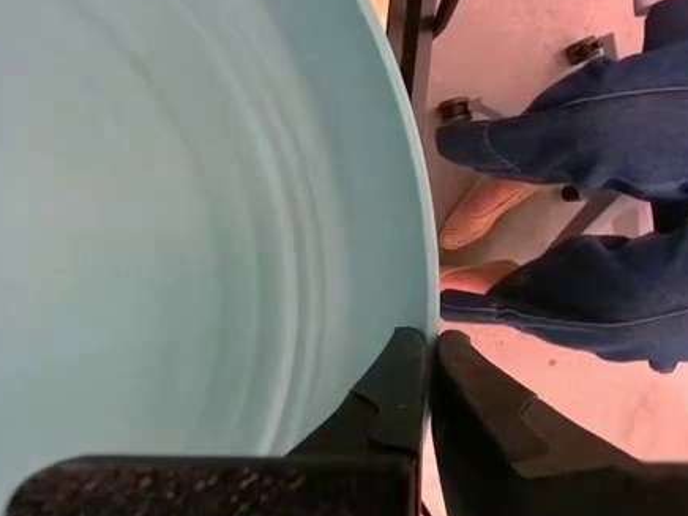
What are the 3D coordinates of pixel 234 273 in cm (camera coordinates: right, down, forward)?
(-3.1, 0.5, 14.8)

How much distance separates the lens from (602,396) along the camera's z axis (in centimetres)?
122.5

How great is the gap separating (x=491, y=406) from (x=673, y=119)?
23.41 inches

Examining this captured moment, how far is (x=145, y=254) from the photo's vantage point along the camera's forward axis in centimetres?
14.7

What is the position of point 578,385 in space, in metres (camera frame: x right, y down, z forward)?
(0.559, 0.305, 1.189)

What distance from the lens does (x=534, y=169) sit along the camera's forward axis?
606mm

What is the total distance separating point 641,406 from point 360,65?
146.4 cm

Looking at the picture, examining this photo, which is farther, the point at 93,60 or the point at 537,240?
the point at 537,240

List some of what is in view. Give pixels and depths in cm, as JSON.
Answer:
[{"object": "teal plate", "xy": [122, 212], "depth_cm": 14.4}]

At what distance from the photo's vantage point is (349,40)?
0.377 feet

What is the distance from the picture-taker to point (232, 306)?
149 millimetres

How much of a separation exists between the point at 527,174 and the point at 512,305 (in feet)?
0.540

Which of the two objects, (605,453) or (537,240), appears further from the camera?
(537,240)

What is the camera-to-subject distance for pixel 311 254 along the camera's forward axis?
5.53 inches

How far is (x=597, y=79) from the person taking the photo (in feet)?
1.845

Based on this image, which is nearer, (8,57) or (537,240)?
(8,57)

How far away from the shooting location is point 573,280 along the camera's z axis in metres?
0.587

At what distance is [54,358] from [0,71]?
77mm
